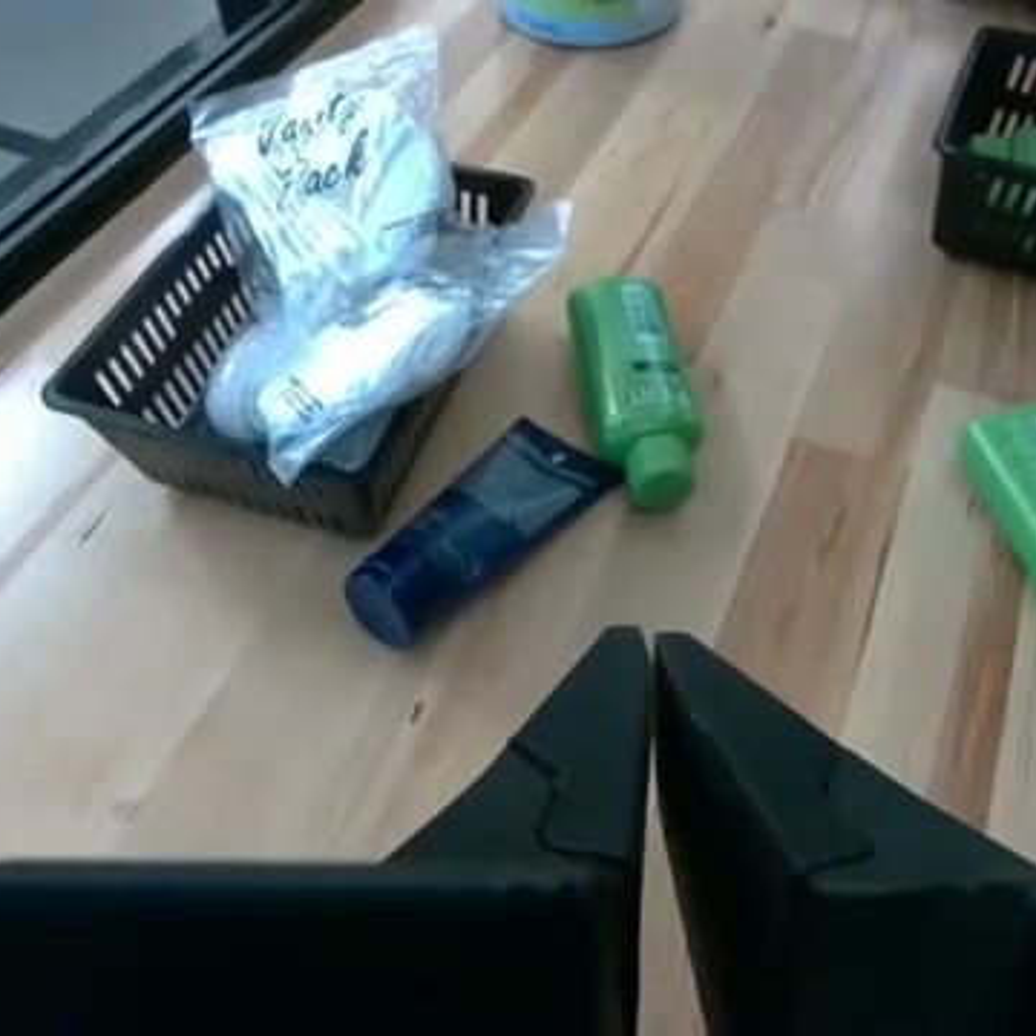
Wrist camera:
Input: What's the camera depth reading for the dark tube @ (536, 479)?
Output: I'd estimate 324 mm.
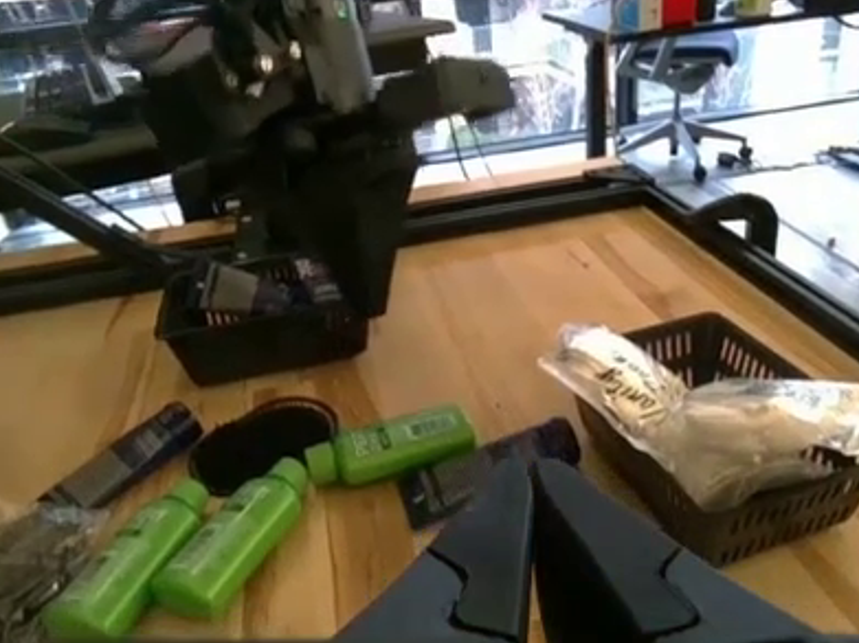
Input: What's the camera depth reading for the green bottle @ (201, 580)?
Output: I'd estimate 331 mm.
